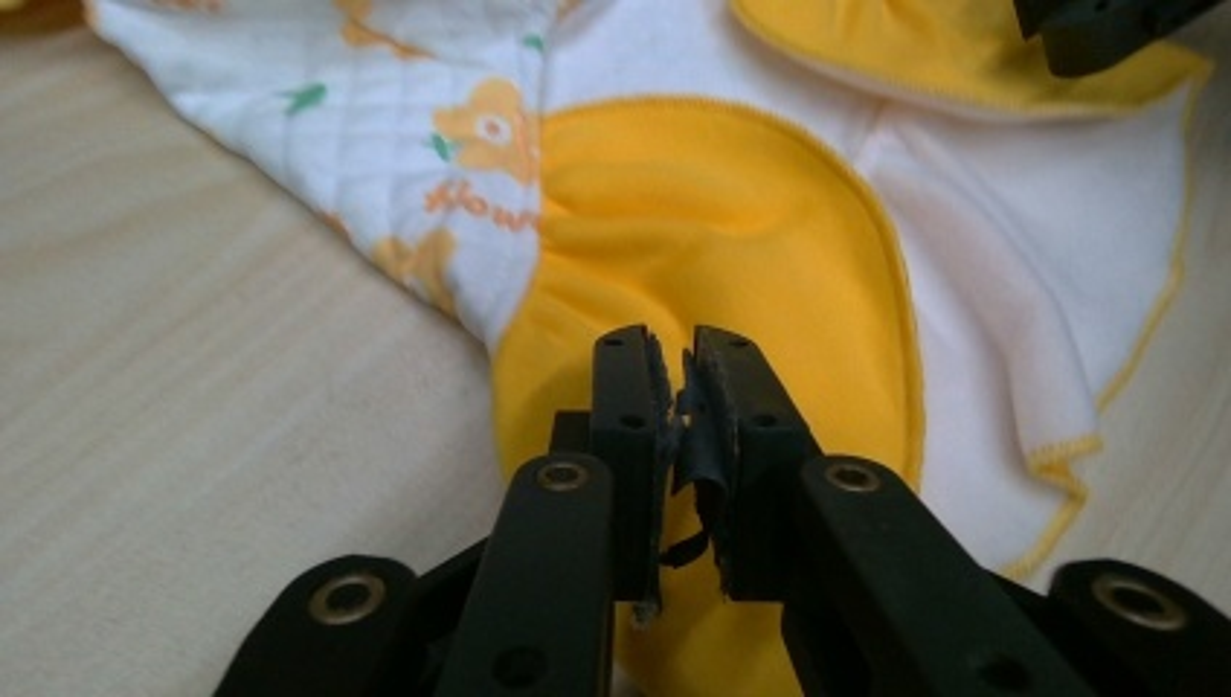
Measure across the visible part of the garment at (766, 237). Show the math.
Physical size ≈ 23.4 cm
Opposite edges: (195, 123), (1155, 316)
Size in pixels = √((1155 − 195)² + (316 − 123)²) = 979 px
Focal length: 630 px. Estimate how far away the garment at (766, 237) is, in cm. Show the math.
Depth = focal length × physical size / size in pixels = 630 × 23.4 / 979 = 15.1 cm
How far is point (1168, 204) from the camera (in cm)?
17.3
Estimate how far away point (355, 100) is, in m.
0.145
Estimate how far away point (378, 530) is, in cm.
11.1
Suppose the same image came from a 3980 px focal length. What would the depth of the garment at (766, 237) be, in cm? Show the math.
Depth = focal length × physical size / size in pixels = 3980 × 23.4 / 979 = 95.1 cm
